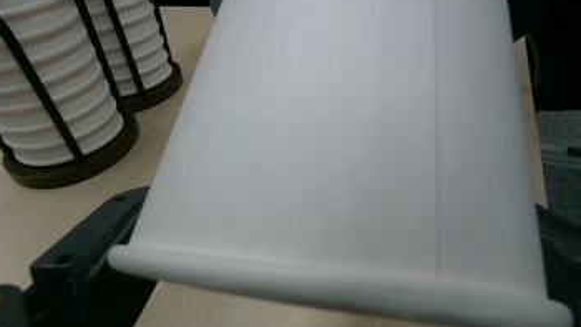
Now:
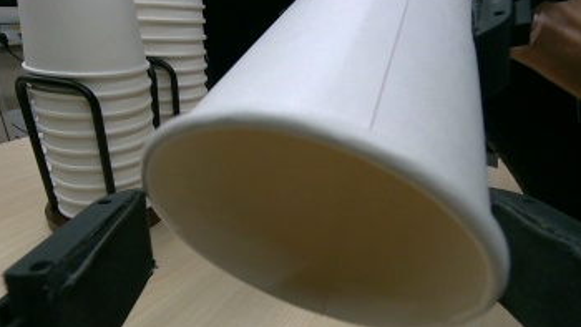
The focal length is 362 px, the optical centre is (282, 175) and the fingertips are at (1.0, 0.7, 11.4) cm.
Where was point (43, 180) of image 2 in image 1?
out of view
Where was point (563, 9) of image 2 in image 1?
out of view
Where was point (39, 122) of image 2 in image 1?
out of view
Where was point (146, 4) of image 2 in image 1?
out of view
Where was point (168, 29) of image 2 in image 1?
out of view
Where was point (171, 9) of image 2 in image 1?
out of view
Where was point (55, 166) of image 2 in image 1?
out of view
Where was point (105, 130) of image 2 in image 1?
[28, 58]
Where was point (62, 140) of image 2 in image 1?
out of view
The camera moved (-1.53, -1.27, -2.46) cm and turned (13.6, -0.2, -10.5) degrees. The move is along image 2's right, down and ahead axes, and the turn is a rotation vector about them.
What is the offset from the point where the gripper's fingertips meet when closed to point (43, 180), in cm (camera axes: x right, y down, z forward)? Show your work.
In image 1: out of view, so can't triangulate
Depth: about 27.9 cm
Right of the camera: about -18.6 cm
Down from the camera: about 0.3 cm
From the fingertips = (right, down, depth) - fingertips = (-18.6, 0.3, 27.9) - (1.0, 0.7, 11.4) = (-19.6, -0.4, 16.5) cm
Is that point where the fingertips would close? no
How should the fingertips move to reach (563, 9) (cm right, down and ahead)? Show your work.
In image 1: out of view, so can't triangulate
Depth: about 18.1 cm
Right of the camera: about 14.2 cm
Down from the camera: about -8.4 cm
From the fingertips = (right, down, depth) - fingertips = (14.2, -8.4, 18.1) - (1.0, 0.7, 11.4) = (13.2, -9.1, 6.7) cm
Is that point where the fingertips would close? no
